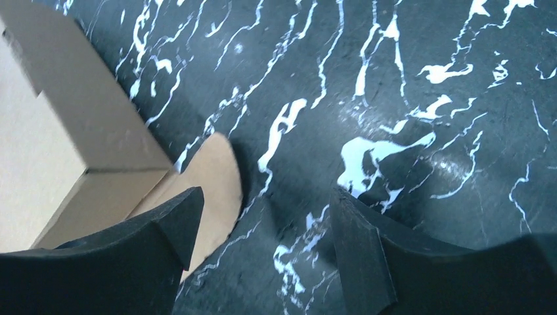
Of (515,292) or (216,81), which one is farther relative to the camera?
(216,81)

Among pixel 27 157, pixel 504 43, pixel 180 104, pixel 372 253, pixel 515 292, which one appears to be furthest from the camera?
pixel 180 104

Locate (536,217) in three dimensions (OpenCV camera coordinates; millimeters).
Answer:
(122, 27, 133)

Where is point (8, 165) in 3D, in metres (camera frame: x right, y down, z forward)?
(-0.168, 0.003, 0.176)

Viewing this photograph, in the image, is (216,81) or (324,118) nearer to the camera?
(324,118)

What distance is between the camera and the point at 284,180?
181mm

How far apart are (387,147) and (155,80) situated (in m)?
0.175

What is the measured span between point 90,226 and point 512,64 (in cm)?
26.5

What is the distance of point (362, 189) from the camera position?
16.3 centimetres

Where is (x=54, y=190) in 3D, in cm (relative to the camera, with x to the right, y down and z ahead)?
(-12.5, 1.7, 15.7)

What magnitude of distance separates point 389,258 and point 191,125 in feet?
0.560

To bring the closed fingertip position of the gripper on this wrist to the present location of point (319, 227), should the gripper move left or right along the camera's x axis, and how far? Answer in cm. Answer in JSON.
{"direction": "right", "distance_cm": 3.2}

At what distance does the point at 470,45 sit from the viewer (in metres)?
0.141

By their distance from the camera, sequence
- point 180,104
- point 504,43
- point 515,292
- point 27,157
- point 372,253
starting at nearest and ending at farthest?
point 515,292 < point 372,253 < point 504,43 < point 27,157 < point 180,104

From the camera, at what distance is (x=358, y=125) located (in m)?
0.162

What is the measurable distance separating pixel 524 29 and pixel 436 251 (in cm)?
13.3

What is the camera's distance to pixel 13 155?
0.174 metres

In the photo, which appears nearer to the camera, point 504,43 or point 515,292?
point 515,292

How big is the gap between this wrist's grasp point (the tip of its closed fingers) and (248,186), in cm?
4.3

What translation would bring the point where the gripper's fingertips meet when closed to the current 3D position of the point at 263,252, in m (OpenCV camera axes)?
(-0.002, 0.043, 0.038)

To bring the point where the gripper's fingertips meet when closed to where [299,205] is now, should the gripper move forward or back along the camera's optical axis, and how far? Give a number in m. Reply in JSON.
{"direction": "forward", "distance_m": 0.028}

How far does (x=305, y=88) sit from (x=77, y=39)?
7.76 inches

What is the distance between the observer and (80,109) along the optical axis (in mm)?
175

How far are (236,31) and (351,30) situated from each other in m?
0.076

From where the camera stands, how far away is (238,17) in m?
0.190

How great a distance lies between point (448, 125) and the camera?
14.6 centimetres

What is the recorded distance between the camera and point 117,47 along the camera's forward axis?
232 mm
